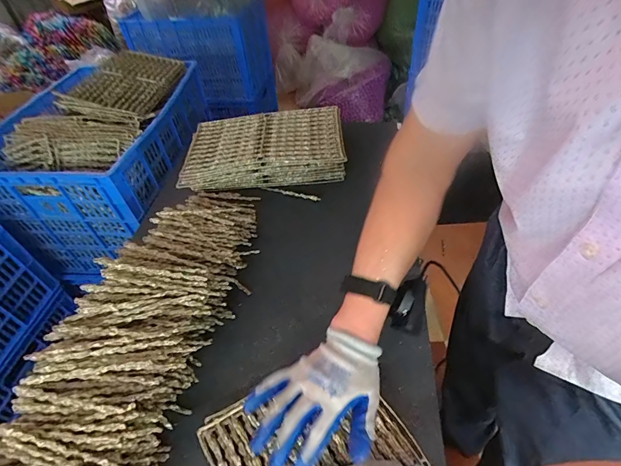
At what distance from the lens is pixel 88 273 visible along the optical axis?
3.588 feet

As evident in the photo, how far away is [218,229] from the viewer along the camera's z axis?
2.098 feet

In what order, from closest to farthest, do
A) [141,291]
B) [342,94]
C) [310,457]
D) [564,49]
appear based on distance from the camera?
[564,49]
[310,457]
[141,291]
[342,94]

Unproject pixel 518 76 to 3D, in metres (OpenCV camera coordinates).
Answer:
(0.156, -0.117, 0.257)

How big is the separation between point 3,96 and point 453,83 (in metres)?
2.181

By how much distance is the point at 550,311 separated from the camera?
0.306m

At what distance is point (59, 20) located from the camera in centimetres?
170.4

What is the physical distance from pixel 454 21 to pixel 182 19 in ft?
4.877

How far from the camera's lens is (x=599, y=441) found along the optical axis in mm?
441

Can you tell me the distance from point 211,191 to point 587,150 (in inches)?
28.91

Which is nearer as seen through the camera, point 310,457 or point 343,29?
point 310,457

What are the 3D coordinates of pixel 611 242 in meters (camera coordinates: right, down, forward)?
(0.199, 0.007, 0.228)

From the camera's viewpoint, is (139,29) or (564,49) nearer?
(564,49)

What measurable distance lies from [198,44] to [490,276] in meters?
1.563

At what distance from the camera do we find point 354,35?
2165mm

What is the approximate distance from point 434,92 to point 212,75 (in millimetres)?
1603

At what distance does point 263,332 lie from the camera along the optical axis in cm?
57.0

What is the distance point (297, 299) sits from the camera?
0.611 meters

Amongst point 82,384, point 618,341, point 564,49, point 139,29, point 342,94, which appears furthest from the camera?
point 342,94

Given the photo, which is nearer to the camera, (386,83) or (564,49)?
(564,49)

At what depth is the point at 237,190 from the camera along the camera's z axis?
80.6 centimetres

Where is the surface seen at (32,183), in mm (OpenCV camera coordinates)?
(-659, -117, 802)

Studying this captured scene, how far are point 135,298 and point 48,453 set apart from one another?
194 millimetres
